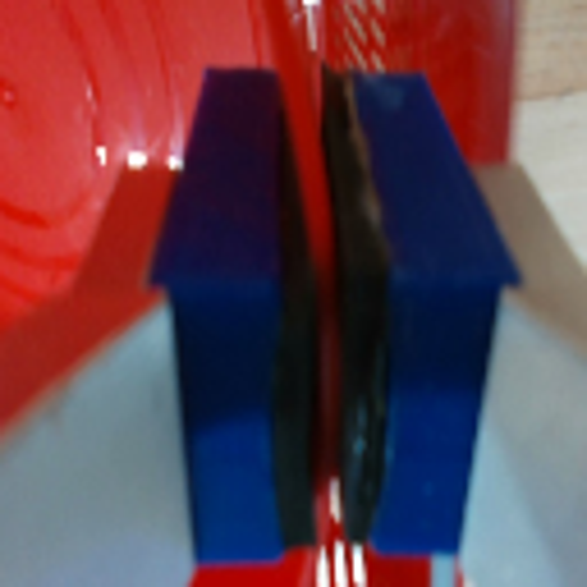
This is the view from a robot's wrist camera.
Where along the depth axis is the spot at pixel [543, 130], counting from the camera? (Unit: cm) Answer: 23.6 cm
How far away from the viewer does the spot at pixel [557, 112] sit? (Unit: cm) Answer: 23.4 cm
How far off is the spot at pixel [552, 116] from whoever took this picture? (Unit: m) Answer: 0.234 m
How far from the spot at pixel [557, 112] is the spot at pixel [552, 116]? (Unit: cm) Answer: 0.2 cm
